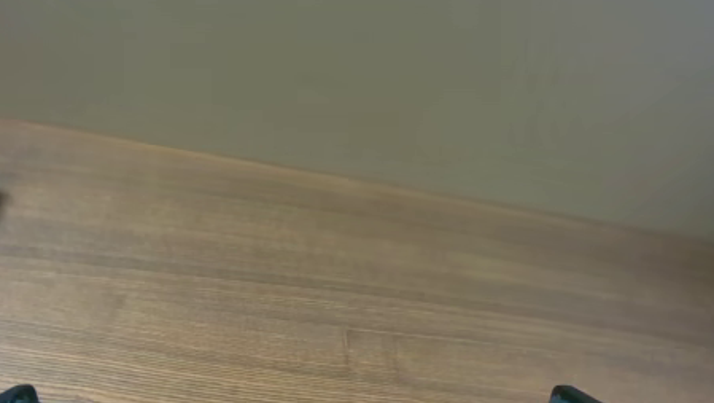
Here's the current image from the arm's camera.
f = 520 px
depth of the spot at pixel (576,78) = 609 millimetres
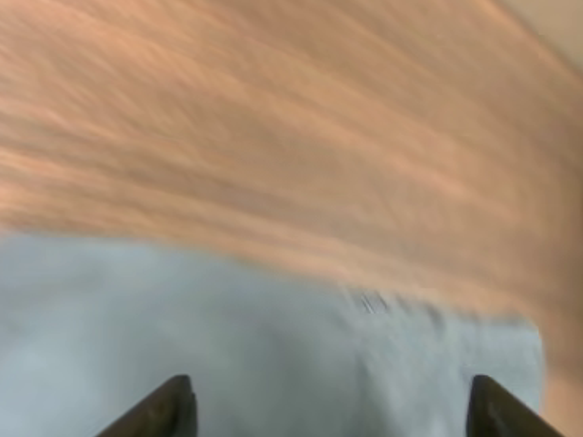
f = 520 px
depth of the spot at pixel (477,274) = 341 millimetres
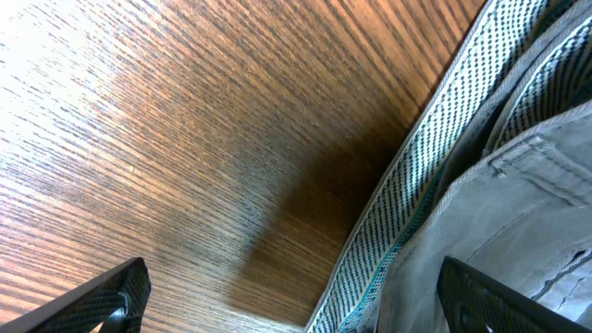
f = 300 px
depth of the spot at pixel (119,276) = 80 millimetres
